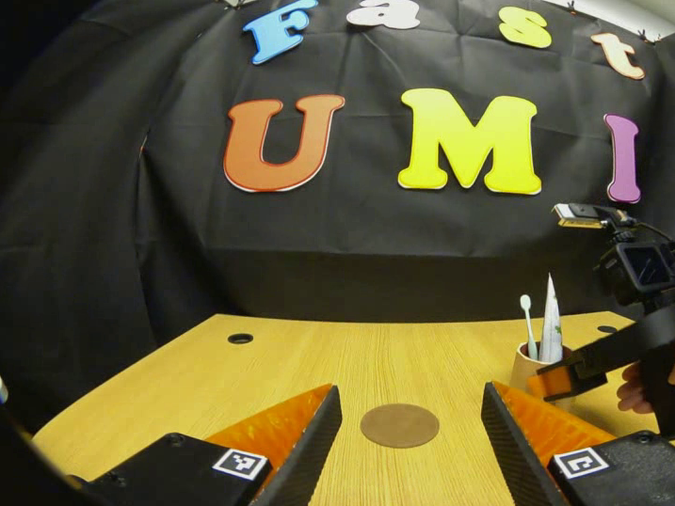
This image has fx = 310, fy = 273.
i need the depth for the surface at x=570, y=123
54.6 centimetres

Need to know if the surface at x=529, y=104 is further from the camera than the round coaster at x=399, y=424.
yes

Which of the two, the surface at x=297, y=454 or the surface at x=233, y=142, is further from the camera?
the surface at x=233, y=142

